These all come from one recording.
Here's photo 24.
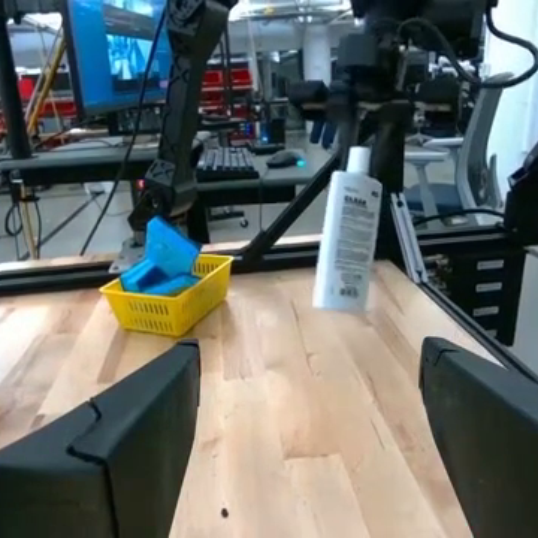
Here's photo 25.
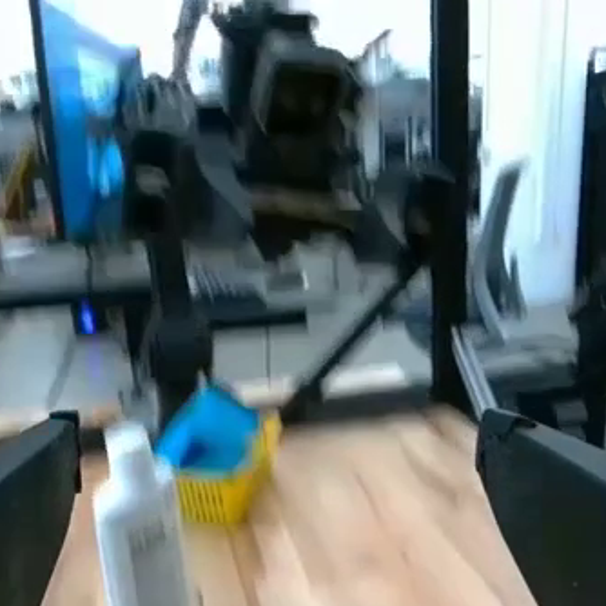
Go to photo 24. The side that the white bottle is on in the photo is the right.
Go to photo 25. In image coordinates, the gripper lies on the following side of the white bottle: right.
